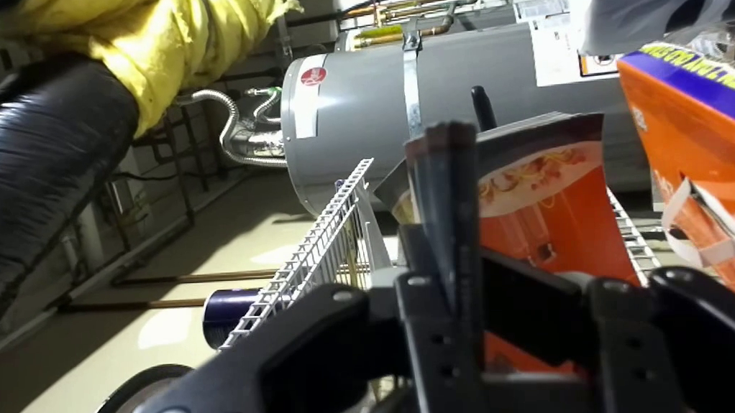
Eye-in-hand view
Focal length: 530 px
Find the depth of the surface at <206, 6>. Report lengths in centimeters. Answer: ~153.8 centimetres.
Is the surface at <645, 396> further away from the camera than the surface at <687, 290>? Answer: No.
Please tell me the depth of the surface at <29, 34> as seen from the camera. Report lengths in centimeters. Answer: ~122.6 centimetres.
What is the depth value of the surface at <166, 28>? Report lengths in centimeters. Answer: ~137.5 centimetres.
